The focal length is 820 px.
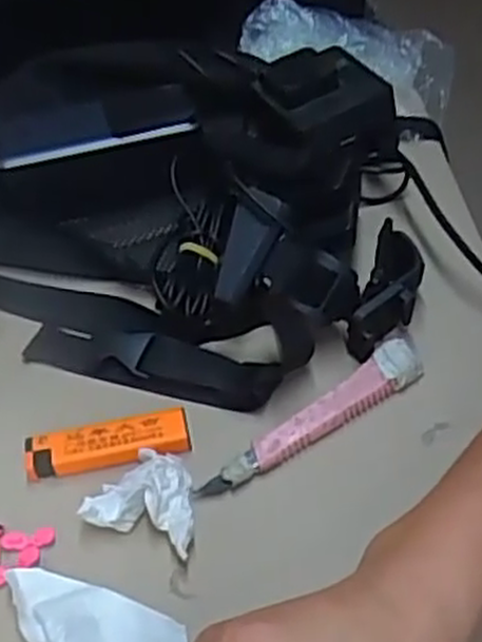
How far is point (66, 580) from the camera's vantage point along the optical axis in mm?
373

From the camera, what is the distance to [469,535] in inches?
11.55

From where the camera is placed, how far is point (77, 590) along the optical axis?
0.368 m

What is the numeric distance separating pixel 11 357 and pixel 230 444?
0.138m

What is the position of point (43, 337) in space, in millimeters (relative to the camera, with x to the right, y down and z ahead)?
(-112, 11, 485)

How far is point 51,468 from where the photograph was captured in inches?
16.41

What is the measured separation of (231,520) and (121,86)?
0.343 meters

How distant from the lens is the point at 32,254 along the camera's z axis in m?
0.523

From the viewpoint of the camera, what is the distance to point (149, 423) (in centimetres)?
42.1

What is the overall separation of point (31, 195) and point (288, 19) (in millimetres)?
235

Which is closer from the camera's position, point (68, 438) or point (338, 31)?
point (68, 438)

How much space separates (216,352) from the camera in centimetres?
46.5

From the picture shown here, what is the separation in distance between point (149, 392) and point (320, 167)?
0.169 meters

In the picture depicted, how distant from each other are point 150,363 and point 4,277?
12.7cm

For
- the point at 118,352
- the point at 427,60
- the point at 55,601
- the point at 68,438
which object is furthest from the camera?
the point at 427,60

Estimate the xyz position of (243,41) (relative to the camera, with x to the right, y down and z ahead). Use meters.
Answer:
(0.003, -0.202, 0.630)

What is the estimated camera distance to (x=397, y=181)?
54.6 centimetres

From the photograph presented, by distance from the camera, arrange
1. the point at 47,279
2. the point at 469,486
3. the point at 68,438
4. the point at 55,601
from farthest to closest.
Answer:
the point at 47,279 → the point at 68,438 → the point at 55,601 → the point at 469,486

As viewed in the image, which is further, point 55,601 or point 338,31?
point 338,31

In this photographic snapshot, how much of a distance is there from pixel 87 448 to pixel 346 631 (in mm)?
204

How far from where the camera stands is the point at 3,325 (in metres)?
0.500

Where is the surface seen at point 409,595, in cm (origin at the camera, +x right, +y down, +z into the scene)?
(5.6, 9.1, 26.3)

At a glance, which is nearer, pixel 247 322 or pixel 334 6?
pixel 247 322
